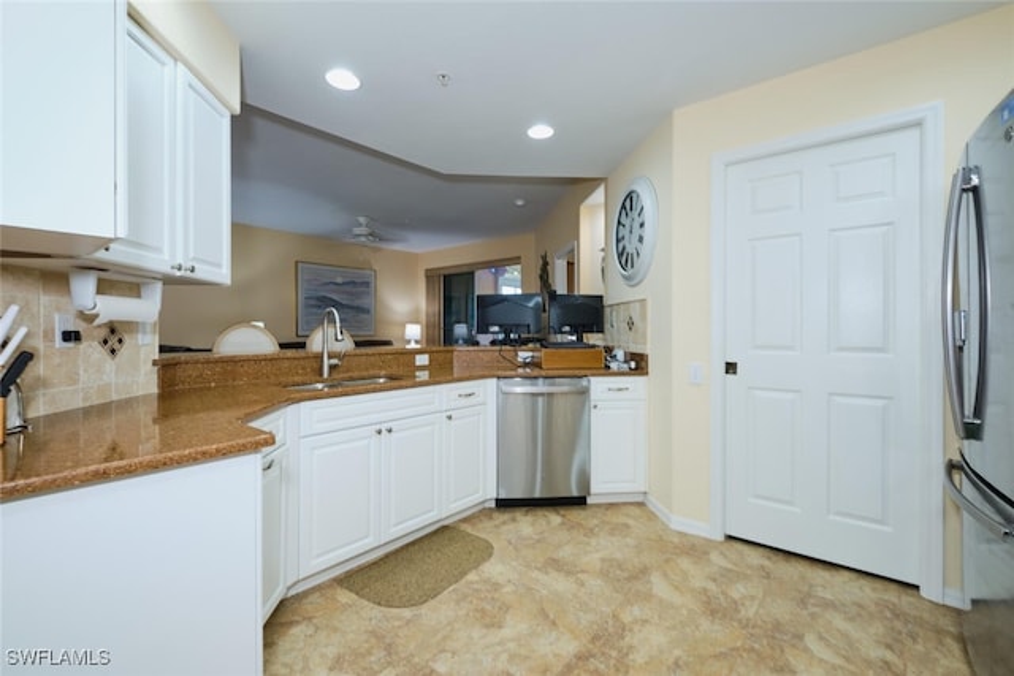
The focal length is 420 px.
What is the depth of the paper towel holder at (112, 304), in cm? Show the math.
Endpoints: (69, 293), (162, 300)
Real size ≈ 29.4 cm
Size in pixels = √((162 − 69)² + (300 − 293)²) = 93 px
Distance from the camera = focal length × real size / size in pixels = 420 × 29.4 / 93 = 132.8 cm
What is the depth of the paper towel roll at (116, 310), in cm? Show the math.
Endpoints: (83, 311), (160, 311)
Real size ≈ 26.4 cm
Size in pixels = 160 − 83 = 77 px
Distance from the camera = focal length × real size / size in pixels = 420 × 26.4 / 77 = 144.0 cm
